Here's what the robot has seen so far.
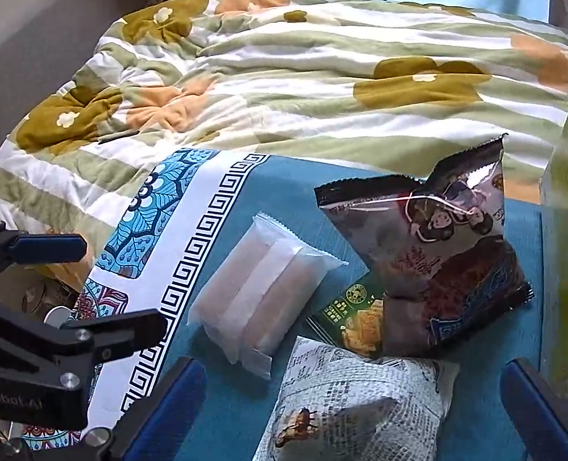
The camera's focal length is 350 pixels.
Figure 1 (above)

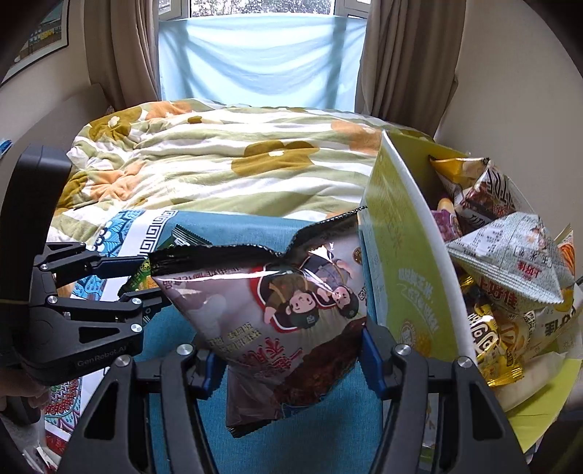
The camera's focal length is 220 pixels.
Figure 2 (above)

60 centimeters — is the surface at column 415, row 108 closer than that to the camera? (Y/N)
N.
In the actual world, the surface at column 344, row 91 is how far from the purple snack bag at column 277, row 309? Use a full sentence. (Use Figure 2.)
The real-world distance between the surface at column 344, row 91 and the purple snack bag at column 277, row 309 is approximately 143.6 centimeters.
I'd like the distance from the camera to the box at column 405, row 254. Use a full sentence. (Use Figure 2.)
The camera's distance to the box at column 405, row 254 comes out to 15.4 centimeters.
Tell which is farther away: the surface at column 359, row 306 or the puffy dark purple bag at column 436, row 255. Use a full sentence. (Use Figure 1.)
Comparing how far the surface at column 359, row 306 and the puffy dark purple bag at column 436, row 255 are from the camera, the farther is the surface at column 359, row 306.
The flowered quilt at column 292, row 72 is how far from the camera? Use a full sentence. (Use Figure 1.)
The flowered quilt at column 292, row 72 has a depth from the camera of 76.3 centimeters.
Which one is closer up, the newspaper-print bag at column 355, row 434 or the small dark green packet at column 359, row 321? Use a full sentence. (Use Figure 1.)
Measured from the camera, the closer of the newspaper-print bag at column 355, row 434 and the small dark green packet at column 359, row 321 is the newspaper-print bag.
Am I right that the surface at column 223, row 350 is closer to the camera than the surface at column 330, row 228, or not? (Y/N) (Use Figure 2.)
Y.
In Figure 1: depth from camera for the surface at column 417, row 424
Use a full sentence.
The picture puts the surface at column 417, row 424 at a depth of 12.1 centimeters.
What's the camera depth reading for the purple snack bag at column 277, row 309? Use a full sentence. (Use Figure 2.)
Measured from the camera, the purple snack bag at column 277, row 309 is 8.1 centimeters away.
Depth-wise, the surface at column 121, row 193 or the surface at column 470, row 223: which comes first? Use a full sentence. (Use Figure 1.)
For the surface at column 121, row 193 versus the surface at column 470, row 223, closer to the camera is the surface at column 470, row 223.
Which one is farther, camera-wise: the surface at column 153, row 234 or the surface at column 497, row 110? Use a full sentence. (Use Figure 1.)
Given the surface at column 153, row 234 and the surface at column 497, row 110, the farther one from the lens is the surface at column 497, row 110.
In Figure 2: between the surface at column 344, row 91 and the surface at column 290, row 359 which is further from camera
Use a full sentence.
Of the surface at column 344, row 91 and the surface at column 290, row 359, the one sitting further away is the surface at column 344, row 91.
